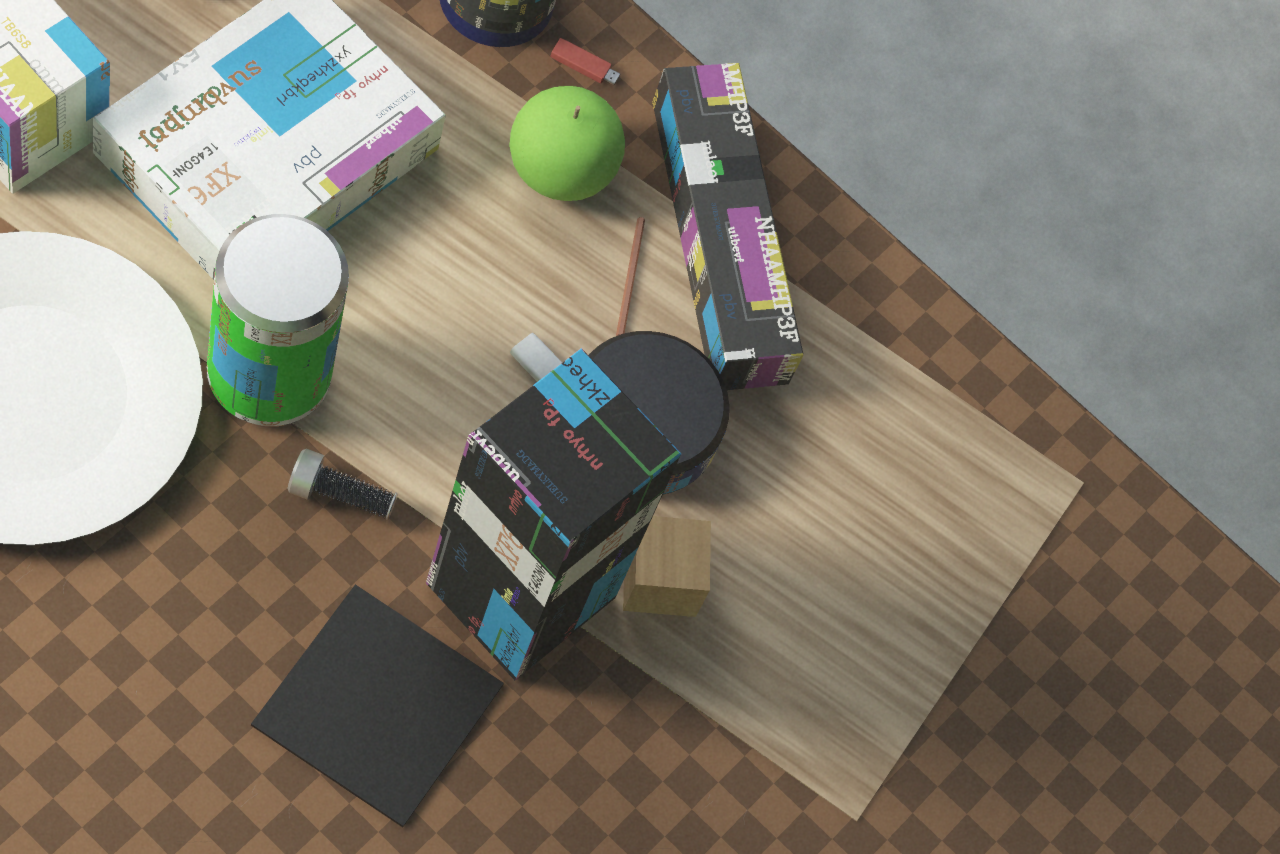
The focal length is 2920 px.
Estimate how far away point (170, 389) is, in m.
1.53
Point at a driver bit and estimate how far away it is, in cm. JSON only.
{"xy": [630, 276], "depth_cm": 161.0}
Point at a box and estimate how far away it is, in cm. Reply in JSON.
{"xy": [549, 512], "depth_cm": 133.8}
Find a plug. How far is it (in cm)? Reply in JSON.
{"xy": [535, 357], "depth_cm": 157.6}
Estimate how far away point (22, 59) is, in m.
1.52
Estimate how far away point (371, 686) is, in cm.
149.0
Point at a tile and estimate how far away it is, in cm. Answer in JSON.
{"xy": [377, 705], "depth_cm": 148.6}
